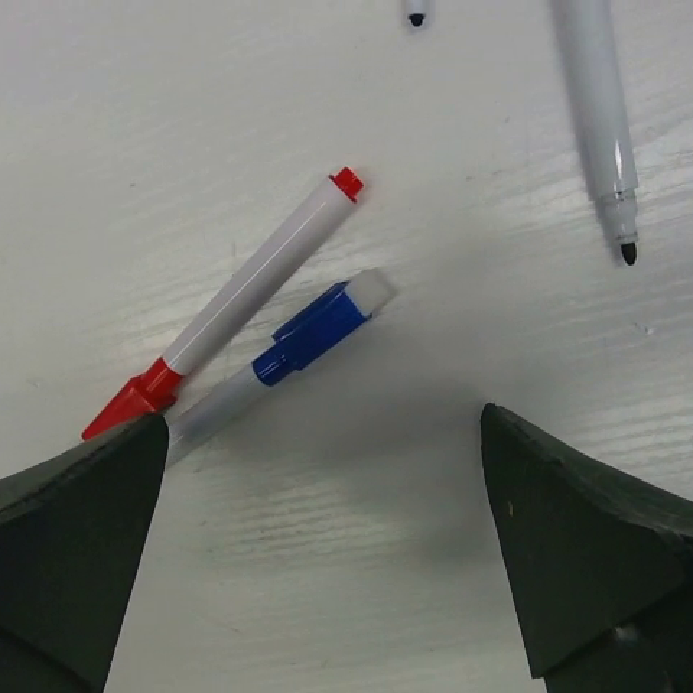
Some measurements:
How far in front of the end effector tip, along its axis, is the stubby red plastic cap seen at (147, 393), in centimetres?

around 1.1 centimetres

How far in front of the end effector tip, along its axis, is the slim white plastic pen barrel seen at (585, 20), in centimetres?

around 6.3 centimetres

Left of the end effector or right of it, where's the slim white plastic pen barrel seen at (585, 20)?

right

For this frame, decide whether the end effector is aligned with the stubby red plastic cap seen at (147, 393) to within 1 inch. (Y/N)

N

